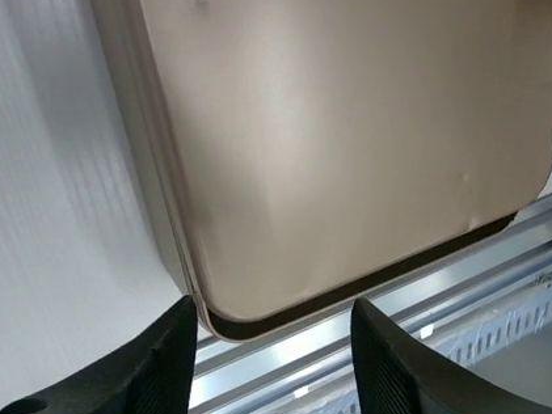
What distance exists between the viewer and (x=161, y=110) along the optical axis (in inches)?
6.25

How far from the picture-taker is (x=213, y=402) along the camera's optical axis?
0.299 m

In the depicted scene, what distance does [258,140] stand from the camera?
175 millimetres

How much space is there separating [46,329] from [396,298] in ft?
0.706

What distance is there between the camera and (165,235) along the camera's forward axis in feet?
0.754

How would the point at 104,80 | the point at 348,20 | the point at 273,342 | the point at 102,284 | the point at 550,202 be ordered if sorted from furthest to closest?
the point at 550,202
the point at 273,342
the point at 102,284
the point at 104,80
the point at 348,20

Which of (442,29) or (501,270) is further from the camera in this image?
(501,270)

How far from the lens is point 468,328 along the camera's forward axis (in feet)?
1.274

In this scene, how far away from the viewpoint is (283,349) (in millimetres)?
310

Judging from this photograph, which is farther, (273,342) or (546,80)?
(273,342)

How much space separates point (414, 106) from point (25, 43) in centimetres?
14.7

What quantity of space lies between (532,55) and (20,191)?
221 millimetres

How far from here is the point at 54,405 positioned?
73 millimetres

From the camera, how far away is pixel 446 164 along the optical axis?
0.708 ft

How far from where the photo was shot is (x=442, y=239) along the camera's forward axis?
230 millimetres

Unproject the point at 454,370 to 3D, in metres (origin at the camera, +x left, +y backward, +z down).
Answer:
(-0.033, -0.093, 0.030)

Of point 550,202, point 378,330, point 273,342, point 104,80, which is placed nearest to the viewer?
point 378,330

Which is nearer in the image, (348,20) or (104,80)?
(348,20)

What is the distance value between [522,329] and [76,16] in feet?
1.322

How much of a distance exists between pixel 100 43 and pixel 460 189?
0.528 feet

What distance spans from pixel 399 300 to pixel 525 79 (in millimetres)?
171

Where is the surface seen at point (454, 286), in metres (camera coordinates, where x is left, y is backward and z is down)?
(-0.128, -0.364, 0.057)

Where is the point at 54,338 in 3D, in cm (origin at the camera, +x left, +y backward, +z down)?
(10.5, -24.0, 6.2)
